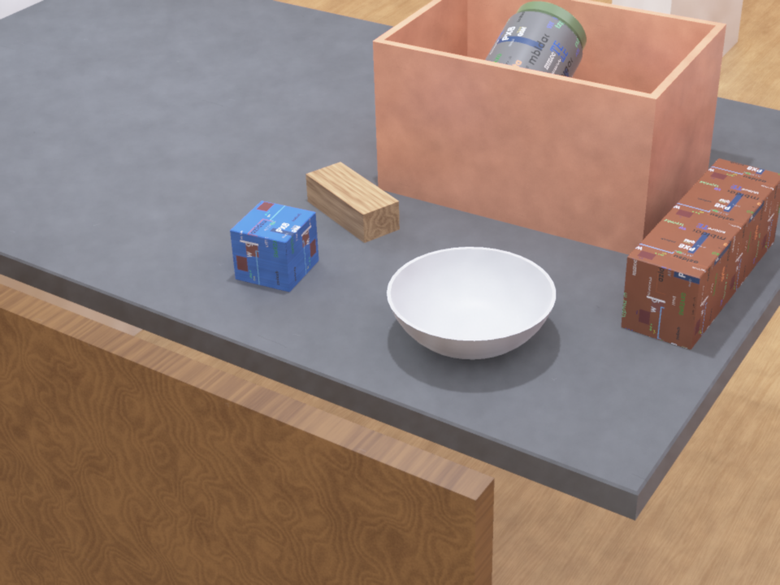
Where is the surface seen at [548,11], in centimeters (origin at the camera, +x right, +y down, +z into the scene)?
(16.1, -28.5, 130.1)

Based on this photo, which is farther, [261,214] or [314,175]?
[314,175]

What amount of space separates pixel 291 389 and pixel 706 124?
1.01 m

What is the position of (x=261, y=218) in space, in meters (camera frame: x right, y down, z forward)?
(-0.123, -0.071, 1.227)

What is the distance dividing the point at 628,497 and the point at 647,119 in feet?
1.23

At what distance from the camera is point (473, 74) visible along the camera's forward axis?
1.25 m

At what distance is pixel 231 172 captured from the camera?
1.43 meters

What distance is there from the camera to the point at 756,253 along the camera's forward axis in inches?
48.27

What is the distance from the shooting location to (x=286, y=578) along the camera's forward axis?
2.605 ft

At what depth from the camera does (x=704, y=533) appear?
6.053ft

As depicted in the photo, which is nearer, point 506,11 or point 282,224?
point 282,224

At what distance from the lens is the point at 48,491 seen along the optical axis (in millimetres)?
907

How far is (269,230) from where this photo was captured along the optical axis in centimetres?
120.8

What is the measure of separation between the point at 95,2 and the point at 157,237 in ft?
2.29

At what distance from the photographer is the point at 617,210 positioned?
1242mm

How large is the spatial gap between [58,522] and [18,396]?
0.363ft
